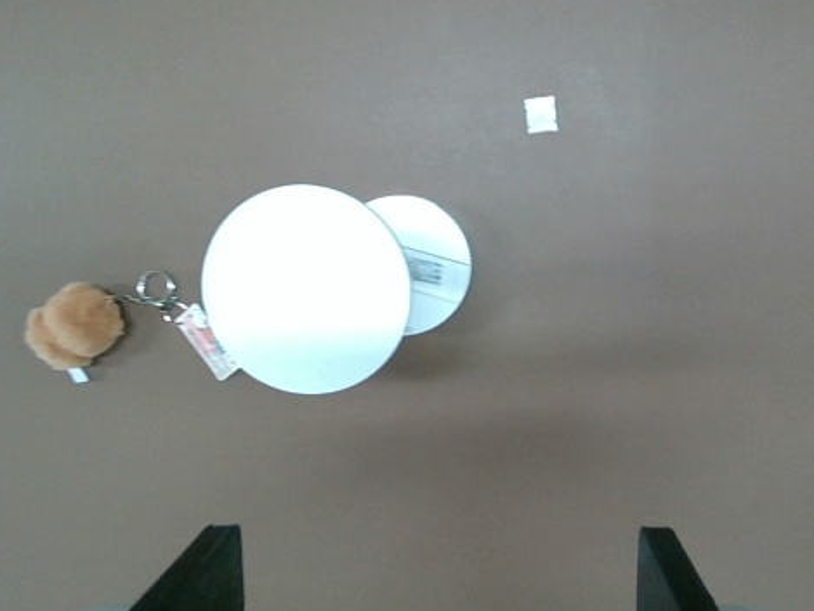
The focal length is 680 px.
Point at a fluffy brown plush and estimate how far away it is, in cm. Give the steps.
Position in the image: (80, 323)
Endpoints: (37, 354), (113, 297)
Apparent size = sqrt((113 - 37)^2 + (354 - 297)^2) = 95 px
Real size: about 8.0 cm
Distance from the camera = focal length * real size / apparent size = 680 * 8.0 / 95 = 57.3 cm
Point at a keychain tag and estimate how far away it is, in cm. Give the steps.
Position in the image: (191, 320)
Endpoints: (184, 311), (232, 373)
Apparent size = sqrt((232 - 184)^2 + (373 - 311)^2) = 78 px
Real size: about 7.0 cm
Distance from the camera = focal length * real size / apparent size = 680 * 7.0 / 78 = 61.0 cm
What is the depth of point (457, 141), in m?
0.582
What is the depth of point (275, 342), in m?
0.377
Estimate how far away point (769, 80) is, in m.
0.571
